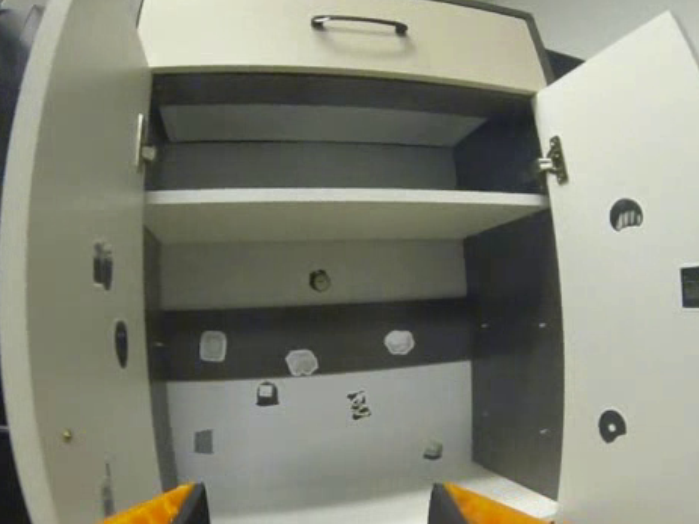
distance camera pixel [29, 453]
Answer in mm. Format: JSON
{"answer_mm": 144}
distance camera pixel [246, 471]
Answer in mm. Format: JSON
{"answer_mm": 638}
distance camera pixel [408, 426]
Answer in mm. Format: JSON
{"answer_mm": 718}
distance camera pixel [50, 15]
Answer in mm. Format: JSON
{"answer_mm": 184}
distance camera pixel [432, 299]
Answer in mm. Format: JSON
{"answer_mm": 763}
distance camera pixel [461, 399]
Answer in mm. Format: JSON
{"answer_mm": 750}
